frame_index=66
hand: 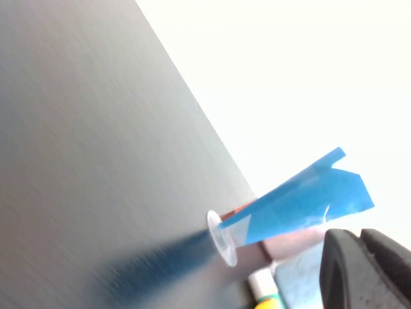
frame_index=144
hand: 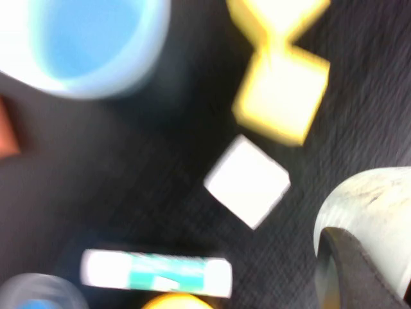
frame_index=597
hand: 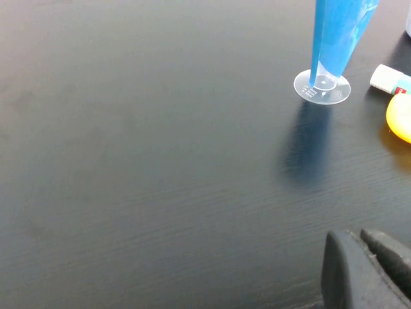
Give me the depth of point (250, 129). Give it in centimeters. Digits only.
33.1
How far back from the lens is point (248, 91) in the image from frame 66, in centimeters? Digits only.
63.3
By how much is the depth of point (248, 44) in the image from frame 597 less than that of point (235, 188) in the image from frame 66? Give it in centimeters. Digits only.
14.2
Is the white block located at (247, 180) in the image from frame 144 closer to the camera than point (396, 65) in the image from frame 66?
Yep.
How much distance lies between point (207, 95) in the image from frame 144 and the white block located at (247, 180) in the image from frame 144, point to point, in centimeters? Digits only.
6.2
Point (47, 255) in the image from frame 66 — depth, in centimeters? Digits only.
13.3
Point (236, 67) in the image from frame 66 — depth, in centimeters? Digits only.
62.0
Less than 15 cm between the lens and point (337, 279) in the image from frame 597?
Yep.
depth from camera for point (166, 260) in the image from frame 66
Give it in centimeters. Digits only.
21.9
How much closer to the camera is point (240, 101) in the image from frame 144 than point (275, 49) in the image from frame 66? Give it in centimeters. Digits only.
35.9
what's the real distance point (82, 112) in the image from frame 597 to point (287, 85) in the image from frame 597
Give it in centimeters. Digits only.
19.1
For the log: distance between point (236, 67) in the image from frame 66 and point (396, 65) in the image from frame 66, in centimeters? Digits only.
24.1
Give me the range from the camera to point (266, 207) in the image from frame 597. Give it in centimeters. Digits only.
27.5
